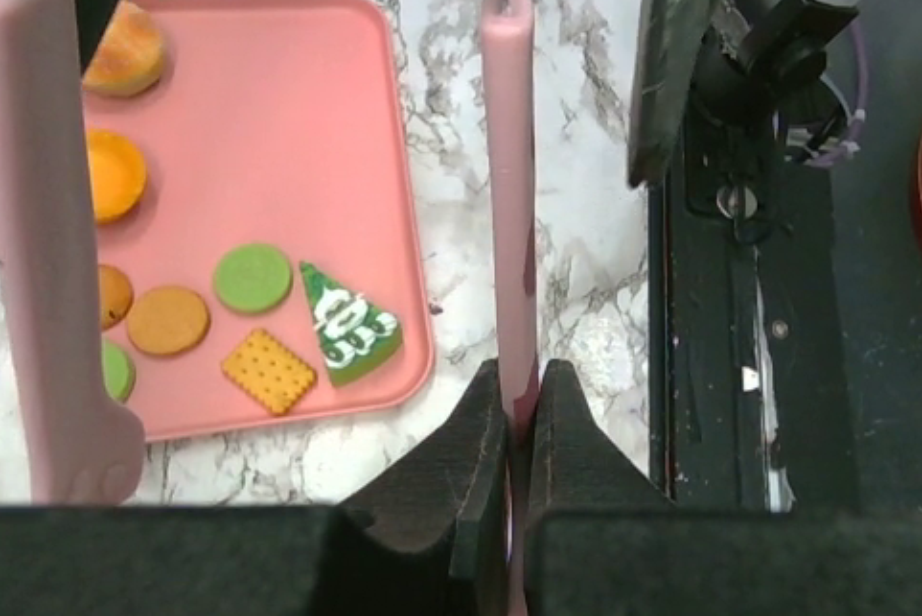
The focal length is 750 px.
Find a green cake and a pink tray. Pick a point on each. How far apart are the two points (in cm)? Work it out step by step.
Green cake: pixel (359, 336), depth ≈ 42.0 cm
Pink tray: pixel (271, 131), depth ≈ 49.8 cm
Offset in the image plane ≈ 15.3 cm
Depth offset = 49.8 - 42.0 = 7.8 cm
Total distance = √(offset in the image plane² + depth offset²) = √(15.3² + 7.8²) = 17.2 cm
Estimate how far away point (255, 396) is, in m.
0.426
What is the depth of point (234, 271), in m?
0.451
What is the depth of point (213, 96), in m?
0.498
